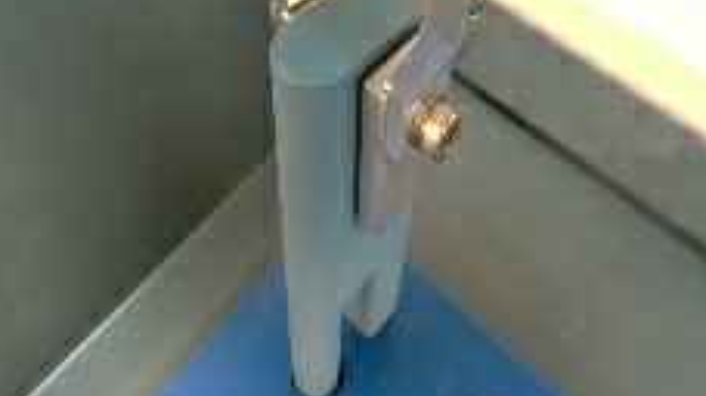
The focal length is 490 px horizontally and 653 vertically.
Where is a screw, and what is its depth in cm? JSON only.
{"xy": [435, 128], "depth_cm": 10.7}
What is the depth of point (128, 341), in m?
0.264
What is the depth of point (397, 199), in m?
0.139
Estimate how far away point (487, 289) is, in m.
0.278
